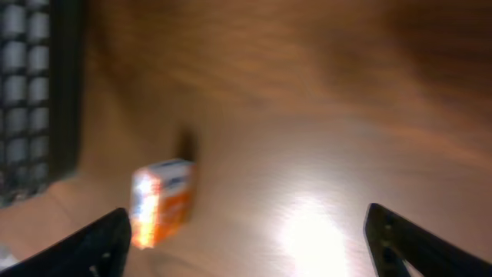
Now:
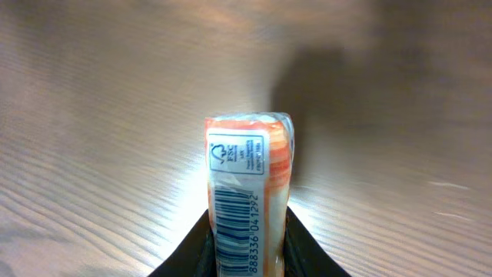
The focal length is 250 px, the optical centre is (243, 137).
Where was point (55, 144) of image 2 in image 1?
[138, 172]
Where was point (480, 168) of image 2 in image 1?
[407, 206]
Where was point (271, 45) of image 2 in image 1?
[253, 112]
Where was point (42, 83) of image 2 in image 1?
[131, 135]
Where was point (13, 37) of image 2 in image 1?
[117, 109]
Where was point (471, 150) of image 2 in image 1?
[399, 191]
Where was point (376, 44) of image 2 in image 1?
[321, 110]
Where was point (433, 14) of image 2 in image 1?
[360, 88]
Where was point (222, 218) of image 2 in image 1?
moved
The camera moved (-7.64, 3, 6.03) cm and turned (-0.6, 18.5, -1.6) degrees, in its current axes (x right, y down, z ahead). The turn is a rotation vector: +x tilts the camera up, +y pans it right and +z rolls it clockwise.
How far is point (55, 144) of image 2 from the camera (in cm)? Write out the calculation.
Match in image 1: (138, 172)
Lens distortion: small
Without the rotation = (138, 172) rotated by (0.6, -18.5, 1.6) degrees = (23, 172)
Disparity in x = 23 - 55 = -32 px
Pixels from centre = 23 - 243 = -220 px
Depth = (focal length * move right - pixels from centre * move ahead) / disparity = (250 * (-7.64) - (-220) * 6.03) / (-32) = (-1910 - (-1326.6)) / (-32) = -583.4 / (-32) = 18.2 cm
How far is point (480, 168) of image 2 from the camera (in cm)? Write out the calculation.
Match in image 1: (407, 206)
Lens distortion: small
Without the rotation = (407, 206) rotated by (0.6, -18.5, 1.6) degrees = (307, 197)
Disparity in x = 307 - 480 = -173 px
Pixels from centre = 307 - 243 = 64 px
Depth = (focal length * move right - pixels from centre * move ahead) / disparity = (250 * (-7.64) - 64 * 6.03) / (-173) = (-1910 - 385.92) / (-173) = -2295.92 / (-173) = 13.3 cm
